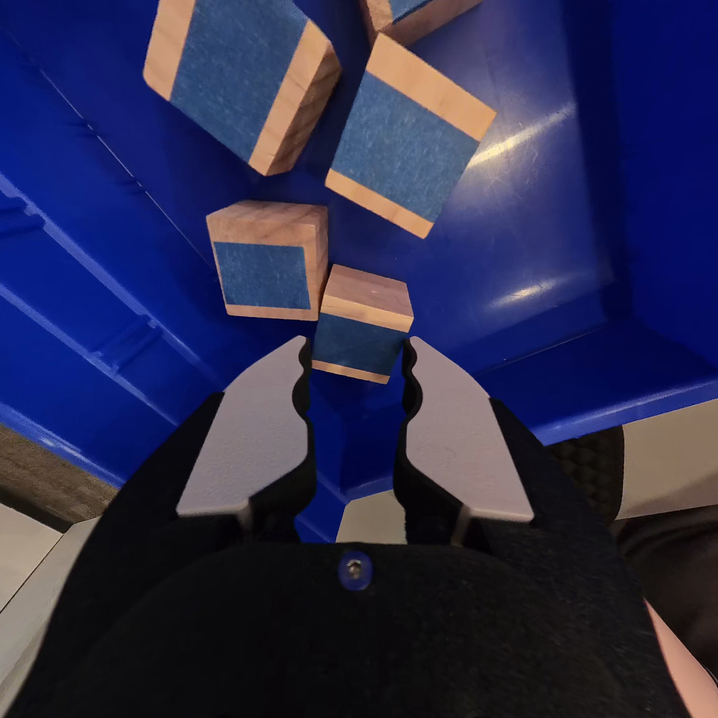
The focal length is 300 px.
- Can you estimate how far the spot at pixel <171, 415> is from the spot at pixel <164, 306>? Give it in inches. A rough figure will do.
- Approximately 2in.
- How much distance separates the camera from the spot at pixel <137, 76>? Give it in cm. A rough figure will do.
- Approximately 11cm.
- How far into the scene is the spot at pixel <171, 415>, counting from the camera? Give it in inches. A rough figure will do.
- Approximately 4in.
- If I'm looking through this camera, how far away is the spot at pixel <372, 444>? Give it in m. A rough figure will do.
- Approximately 0.20m.
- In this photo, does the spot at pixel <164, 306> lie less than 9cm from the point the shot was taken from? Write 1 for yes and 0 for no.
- 0
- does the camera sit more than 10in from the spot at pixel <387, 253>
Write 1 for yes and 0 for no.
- 0
